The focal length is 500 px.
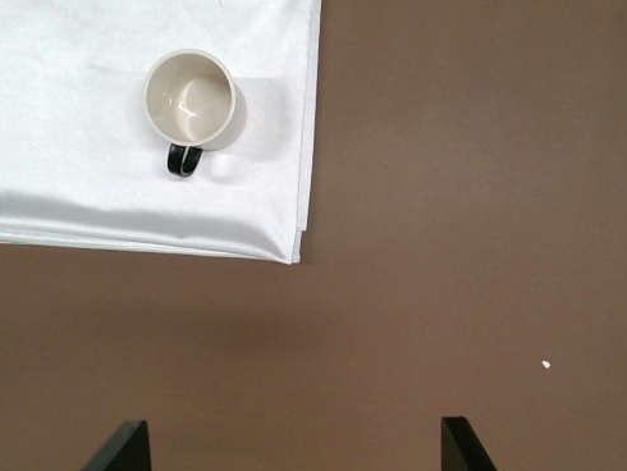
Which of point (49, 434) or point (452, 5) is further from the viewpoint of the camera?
point (49, 434)

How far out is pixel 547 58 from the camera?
553 millimetres

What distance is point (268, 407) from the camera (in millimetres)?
594

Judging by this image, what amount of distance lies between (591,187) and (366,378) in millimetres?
343

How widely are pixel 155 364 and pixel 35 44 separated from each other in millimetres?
403

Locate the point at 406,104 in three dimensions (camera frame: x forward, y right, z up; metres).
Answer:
(0.567, 0.106, 0.150)

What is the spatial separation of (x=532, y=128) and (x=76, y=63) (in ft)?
1.753

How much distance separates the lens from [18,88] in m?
0.592

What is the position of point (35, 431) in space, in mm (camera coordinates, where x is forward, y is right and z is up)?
(615, -345, -244)

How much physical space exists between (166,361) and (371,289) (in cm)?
26.1

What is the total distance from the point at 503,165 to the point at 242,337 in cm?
36.5

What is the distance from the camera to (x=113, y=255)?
0.596 metres

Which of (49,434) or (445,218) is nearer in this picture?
(445,218)

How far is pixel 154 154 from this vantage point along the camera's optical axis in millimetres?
585

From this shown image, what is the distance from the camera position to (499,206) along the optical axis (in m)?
0.566

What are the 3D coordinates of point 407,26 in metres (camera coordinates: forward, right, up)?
(0.562, 0.107, 0.238)

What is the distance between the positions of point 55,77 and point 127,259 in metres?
0.228

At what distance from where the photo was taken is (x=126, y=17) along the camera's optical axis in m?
0.580

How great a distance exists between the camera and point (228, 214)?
0.577 m

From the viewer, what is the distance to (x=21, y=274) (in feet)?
1.985

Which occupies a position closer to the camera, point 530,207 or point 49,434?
point 530,207
